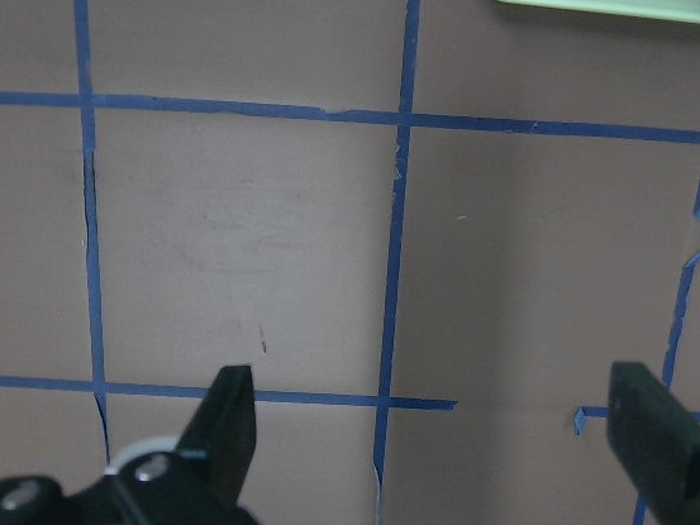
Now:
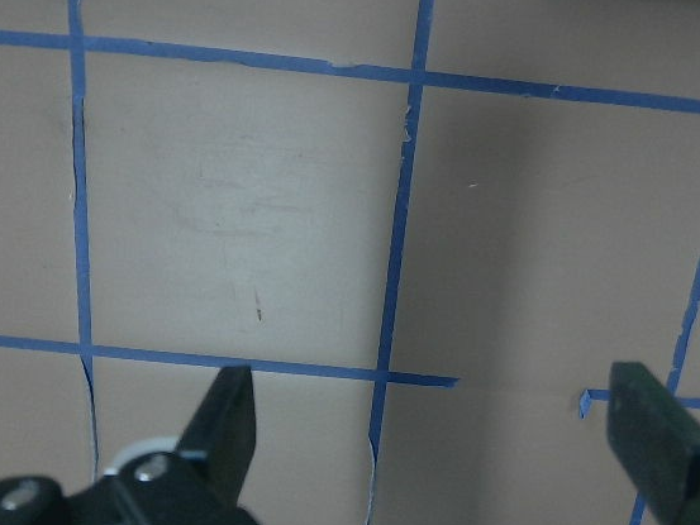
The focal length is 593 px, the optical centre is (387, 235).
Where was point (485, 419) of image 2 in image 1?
[484, 440]
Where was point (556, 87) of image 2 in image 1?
[535, 123]
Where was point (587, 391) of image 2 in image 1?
[582, 409]
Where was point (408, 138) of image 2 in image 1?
[399, 176]
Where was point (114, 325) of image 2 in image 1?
[126, 363]
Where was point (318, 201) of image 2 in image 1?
[316, 238]
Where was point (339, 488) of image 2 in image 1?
[347, 513]
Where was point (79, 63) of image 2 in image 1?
[89, 119]
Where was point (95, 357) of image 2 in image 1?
[108, 394]
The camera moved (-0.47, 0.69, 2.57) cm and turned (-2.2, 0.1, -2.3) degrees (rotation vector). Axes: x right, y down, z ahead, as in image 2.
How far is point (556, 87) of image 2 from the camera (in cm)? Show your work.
Match in image 1: (535, 123)
Lens distortion: small
With the camera's turn undone = (535, 123) rotated by (2.2, -0.1, 2.3) degrees = (540, 105)
Shift in y = 105 - 87 = 18 px
Pixels from centre = 105 - 235 = -130 px
Depth = (focal length * move down - pixels from centre * move ahead) / shift = (593 * 0.69 - (-130) * 2.57) / 18 = (409.17 - (-334.1)) / 18 = 743.27 / 18 = 41.3 cm
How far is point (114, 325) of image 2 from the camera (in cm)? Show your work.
Match in image 1: (126, 363)
Lens distortion: small
With the camera's turn undone = (126, 363) rotated by (2.2, -0.1, 2.3) degrees = (122, 329)
Shift in x = 122 - 114 = 8 px, too small to triangulate
Depth ~ 46.8 cm
